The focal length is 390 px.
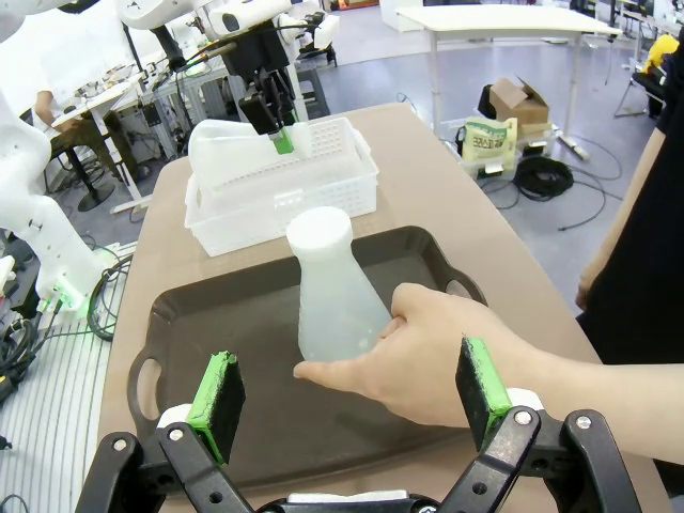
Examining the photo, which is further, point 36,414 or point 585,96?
point 585,96

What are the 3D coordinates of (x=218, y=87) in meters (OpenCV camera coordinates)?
(-0.924, -1.338, 2.570)

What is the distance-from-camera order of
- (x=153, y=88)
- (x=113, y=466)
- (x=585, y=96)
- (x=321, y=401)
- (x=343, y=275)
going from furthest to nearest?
(x=585, y=96) > (x=153, y=88) > (x=321, y=401) > (x=343, y=275) > (x=113, y=466)

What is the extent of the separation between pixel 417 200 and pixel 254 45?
1.083 feet

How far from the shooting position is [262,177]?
617mm

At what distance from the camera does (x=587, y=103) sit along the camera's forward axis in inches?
101.48

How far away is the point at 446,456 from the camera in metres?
0.325

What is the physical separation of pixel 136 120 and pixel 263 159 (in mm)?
2780

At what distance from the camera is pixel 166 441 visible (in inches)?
3.44

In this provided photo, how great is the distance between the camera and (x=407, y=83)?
121.95 inches

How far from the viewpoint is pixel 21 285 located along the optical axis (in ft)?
2.493

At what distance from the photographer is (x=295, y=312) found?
46.9 cm

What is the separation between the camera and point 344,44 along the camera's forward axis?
4363mm

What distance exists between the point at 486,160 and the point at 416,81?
1660mm

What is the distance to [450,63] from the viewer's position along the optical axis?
341.8 centimetres

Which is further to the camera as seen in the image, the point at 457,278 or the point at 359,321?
the point at 457,278

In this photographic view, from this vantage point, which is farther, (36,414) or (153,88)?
(153,88)

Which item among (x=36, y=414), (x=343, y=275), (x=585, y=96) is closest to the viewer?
(x=343, y=275)

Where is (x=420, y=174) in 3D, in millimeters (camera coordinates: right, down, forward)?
(130, -156, 631)

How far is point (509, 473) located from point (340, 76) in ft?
12.704

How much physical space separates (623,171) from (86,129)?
3473 mm

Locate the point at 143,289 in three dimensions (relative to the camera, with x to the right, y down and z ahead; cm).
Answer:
(-31.1, 3.4, 55.1)

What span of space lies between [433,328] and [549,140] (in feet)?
7.783
